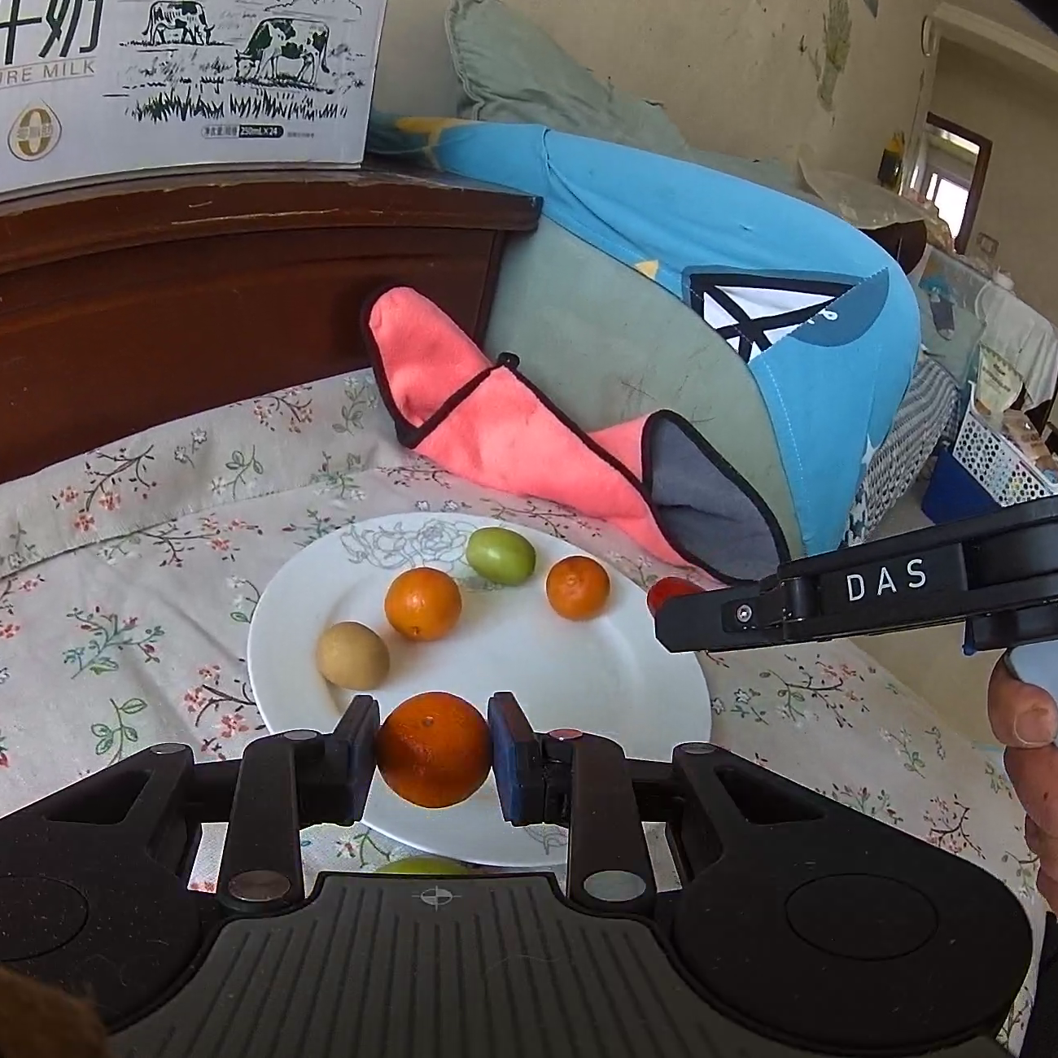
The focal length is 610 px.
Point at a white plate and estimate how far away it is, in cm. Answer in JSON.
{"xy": [601, 701], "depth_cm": 26.0}
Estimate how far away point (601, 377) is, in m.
0.426
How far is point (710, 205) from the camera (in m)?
0.313
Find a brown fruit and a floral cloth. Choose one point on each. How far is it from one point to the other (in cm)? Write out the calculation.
Brown fruit: pixel (353, 653), depth: about 22.9 cm
Floral cloth: pixel (32, 636), depth: about 23.3 cm
Offset in the image plane: about 15.5 cm
Depth offset = 23.3 - 22.9 = 0.4 cm
Total distance = sqrt(offset in the image plane^2 + depth offset^2) = sqrt(15.5^2 + 0.4^2) = 15.5 cm
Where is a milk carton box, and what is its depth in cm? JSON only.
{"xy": [113, 90], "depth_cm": 22.2}
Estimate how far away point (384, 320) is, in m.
0.370
